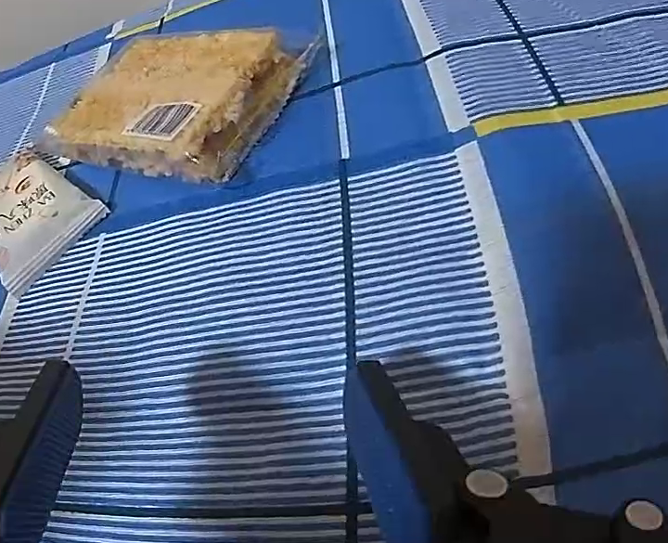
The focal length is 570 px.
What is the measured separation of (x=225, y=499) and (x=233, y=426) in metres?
0.020

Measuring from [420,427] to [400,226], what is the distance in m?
0.079

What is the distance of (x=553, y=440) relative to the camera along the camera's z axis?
0.117 meters

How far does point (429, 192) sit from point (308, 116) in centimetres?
6.4

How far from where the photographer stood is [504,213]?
15.7 cm

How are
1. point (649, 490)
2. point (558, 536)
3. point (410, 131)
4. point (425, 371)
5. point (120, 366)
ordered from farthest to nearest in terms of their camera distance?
point (410, 131), point (120, 366), point (425, 371), point (649, 490), point (558, 536)

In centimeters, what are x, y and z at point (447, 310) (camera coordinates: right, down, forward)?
(2.9, 1.0, 14.4)

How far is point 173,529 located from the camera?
12.7 centimetres

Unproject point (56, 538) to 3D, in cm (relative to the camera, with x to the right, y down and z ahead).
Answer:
(-7.2, 7.6, 13.2)

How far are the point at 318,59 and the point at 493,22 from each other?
0.075 m

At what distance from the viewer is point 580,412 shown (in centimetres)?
11.9

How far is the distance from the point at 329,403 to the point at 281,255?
0.052m

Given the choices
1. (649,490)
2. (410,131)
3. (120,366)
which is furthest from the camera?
(410,131)

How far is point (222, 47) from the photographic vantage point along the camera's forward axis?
0.710 feet

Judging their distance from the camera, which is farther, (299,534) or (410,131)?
(410,131)

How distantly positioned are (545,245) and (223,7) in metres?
0.226

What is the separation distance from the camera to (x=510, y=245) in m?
0.151

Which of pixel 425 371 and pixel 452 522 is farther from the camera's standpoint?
pixel 425 371

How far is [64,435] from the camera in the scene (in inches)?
3.85

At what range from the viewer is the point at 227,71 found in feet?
0.670

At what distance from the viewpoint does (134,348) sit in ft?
0.543

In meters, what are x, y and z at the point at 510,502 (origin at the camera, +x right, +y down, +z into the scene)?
(0.028, 0.034, 0.078)
